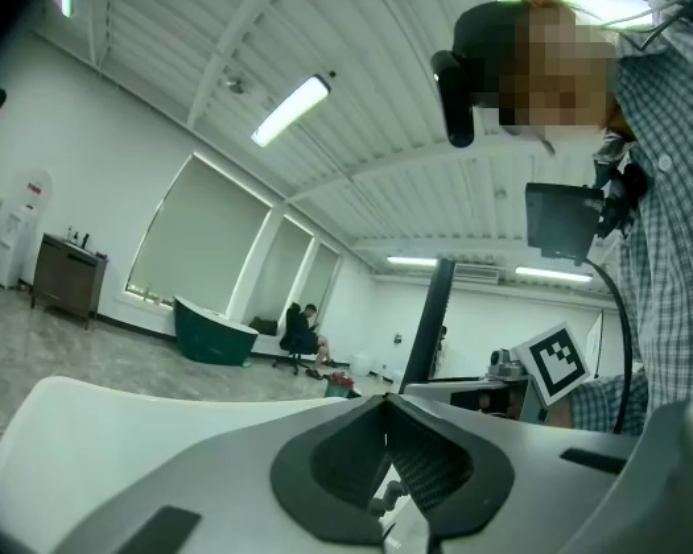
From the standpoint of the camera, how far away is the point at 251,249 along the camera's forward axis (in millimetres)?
3450

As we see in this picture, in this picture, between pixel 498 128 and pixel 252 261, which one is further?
pixel 252 261

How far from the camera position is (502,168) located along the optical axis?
1.624 meters

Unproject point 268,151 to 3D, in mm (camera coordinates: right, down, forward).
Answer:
(-1182, -1858, 2683)

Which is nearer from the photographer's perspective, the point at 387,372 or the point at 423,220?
the point at 423,220

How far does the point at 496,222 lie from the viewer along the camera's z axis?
7.744ft

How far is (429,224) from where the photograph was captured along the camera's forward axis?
122.57 inches

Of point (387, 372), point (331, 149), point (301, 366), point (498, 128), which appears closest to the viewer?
point (498, 128)

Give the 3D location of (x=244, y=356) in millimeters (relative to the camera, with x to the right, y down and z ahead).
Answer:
(-1529, 1143, 2703)

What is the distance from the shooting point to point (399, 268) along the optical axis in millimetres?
4896

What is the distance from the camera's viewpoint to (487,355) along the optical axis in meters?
3.218

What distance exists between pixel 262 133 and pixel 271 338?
3.184 metres

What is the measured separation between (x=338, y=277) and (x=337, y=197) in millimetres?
1874

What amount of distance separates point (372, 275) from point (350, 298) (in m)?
0.984

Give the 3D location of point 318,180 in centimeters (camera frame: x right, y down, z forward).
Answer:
(-46.0, -152.9, 303.5)

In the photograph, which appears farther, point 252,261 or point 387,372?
point 387,372

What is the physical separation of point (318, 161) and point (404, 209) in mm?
1459

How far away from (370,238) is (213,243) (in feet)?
9.846

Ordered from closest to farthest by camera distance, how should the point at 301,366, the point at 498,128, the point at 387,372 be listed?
the point at 498,128 → the point at 301,366 → the point at 387,372

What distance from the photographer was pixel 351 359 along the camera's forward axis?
15.265 feet

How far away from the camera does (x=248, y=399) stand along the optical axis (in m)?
1.843

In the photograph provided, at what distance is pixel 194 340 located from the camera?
221.7 centimetres

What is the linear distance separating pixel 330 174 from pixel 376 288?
3.347m
